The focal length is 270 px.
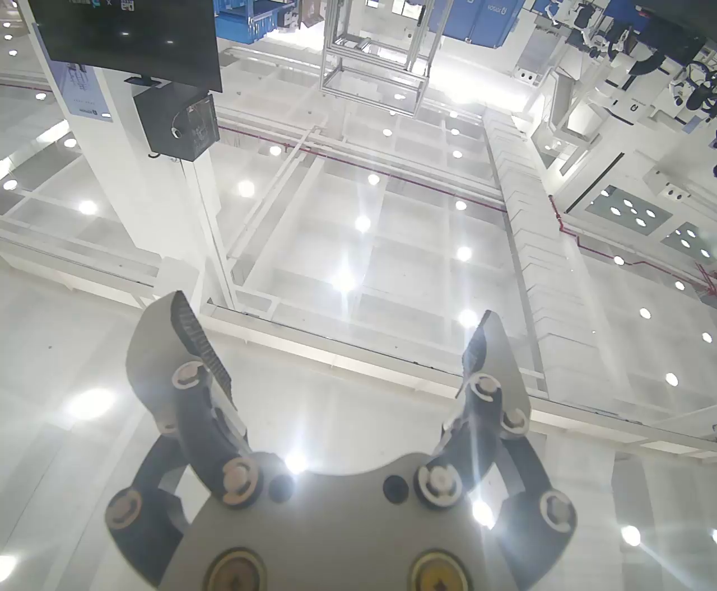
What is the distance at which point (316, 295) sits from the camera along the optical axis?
3337 mm

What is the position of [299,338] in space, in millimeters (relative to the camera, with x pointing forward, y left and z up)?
(2569, 430, -394)

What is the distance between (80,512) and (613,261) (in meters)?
7.944

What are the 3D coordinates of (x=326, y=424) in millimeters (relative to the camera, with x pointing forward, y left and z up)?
(2688, 183, -1282)

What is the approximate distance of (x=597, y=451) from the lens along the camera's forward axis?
2434 millimetres

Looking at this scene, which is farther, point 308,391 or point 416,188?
point 416,188

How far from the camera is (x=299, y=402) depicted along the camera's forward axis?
9.110 feet

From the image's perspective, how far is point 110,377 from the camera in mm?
2546

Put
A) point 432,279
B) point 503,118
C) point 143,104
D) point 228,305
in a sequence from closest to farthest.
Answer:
point 143,104, point 228,305, point 432,279, point 503,118

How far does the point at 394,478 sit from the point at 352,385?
300.6cm

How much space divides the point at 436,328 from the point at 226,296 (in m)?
2.428

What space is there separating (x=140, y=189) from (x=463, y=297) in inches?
140.91

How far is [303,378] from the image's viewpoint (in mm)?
2888

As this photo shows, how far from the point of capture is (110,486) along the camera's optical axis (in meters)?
2.070

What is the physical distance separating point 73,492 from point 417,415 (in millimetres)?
3237

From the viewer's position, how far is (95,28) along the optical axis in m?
0.883

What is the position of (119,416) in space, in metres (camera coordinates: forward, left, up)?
(2.408, 2.132, -1.121)

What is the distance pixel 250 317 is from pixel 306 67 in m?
5.994

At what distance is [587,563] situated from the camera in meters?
2.021

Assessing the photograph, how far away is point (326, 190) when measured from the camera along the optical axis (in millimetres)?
4339

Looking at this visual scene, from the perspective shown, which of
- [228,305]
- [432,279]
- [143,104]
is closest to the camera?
[143,104]

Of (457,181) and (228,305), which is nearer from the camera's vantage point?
(228,305)

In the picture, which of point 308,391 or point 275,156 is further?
point 275,156
